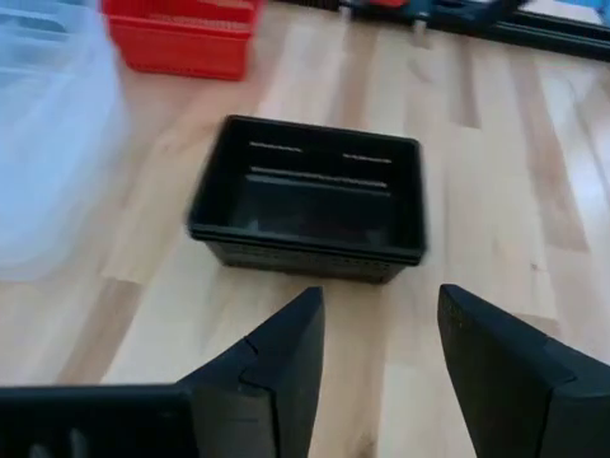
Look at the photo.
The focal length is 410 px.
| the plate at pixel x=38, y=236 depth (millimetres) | not found |
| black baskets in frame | true |
